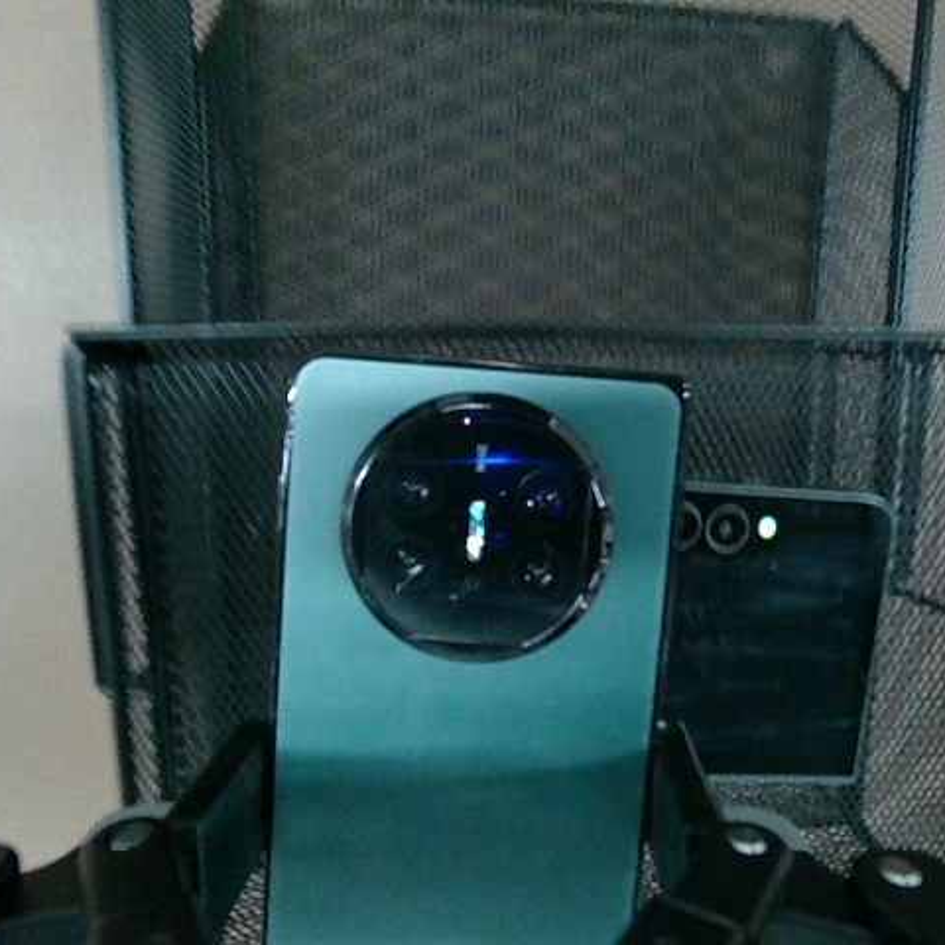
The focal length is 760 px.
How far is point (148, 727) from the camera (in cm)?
18.9
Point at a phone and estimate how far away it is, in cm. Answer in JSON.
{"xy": [479, 526], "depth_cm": 13.2}
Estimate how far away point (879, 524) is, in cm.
20.4
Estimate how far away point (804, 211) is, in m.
0.325
